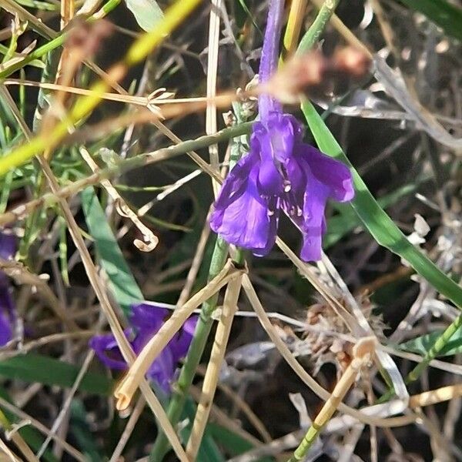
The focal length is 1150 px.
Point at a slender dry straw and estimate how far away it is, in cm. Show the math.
Pixel: (214, 367)
Opposite edges: (191, 460), (237, 278)
Apparent size = √((237 - 191)² + (460 - 278)²) = 188 px
Actual size ≈ 4.0 cm
Depth = focal length × actual size / apparent size = 1150 × 4.0 / 188 = 24.5 cm
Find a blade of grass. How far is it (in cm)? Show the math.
Pixel: (379, 215)
Opposite edges: (302, 104), (459, 307)
Apparent size = √((459 - 302)² + (307 - 104)²) = 257 px
Actual size ≈ 5.1 cm
Depth = focal length × actual size / apparent size = 1150 × 5.1 / 257 = 22.8 cm
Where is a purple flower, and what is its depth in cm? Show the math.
Pixel: (141, 337)
Opposite edges: (89, 344), (190, 342)
Apparent size = √((190 - 89)² + (344 - 342)²) = 101 px
Actual size ≈ 2.4 cm
Depth = focal length × actual size / apparent size = 1150 × 2.4 / 101 = 27.3 cm
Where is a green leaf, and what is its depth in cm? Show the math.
Pixel: (110, 253)
Opposite edges: (84, 190), (128, 313)
Apparent size = √((128 - 84)² + (313 - 190)²) = 131 px
Actual size ≈ 3.2 cm
Depth = focal length × actual size / apparent size = 1150 × 3.2 / 131 = 28.1 cm
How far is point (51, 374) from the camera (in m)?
0.28
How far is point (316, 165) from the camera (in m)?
0.21
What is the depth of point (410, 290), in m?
0.36
